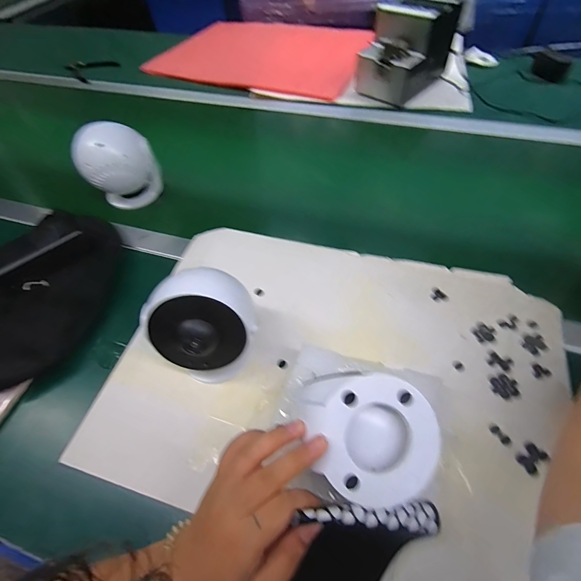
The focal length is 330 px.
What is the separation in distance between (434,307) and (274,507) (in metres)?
0.307

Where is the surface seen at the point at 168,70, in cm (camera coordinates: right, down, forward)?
(-34.1, -61.2, 92.2)

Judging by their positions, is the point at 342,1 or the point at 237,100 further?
the point at 342,1

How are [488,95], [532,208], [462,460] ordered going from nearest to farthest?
[462,460] → [488,95] → [532,208]

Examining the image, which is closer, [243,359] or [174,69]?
[243,359]

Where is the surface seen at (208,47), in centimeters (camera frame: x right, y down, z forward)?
(-23.7, -70.6, 96.5)

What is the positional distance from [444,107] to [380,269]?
47.7 cm

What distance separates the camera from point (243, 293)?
0.334 m

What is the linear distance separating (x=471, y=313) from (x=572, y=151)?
91.7 cm

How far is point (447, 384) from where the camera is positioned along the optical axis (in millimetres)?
362

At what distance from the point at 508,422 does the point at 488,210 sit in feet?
3.155

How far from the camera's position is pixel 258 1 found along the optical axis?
98.0cm

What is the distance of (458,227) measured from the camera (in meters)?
1.145

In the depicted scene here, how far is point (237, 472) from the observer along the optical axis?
0.227m

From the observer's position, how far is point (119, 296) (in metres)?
0.442

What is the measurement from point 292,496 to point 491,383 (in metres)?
0.263

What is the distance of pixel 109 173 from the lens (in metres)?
0.506

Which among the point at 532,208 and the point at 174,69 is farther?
the point at 532,208

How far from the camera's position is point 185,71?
3.074 ft

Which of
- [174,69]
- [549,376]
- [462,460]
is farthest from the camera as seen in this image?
[174,69]

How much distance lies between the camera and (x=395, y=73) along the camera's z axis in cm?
67.1

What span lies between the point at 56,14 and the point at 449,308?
7.384 feet

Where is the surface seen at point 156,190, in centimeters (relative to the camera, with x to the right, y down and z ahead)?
(-23.3, -17.5, 57.6)
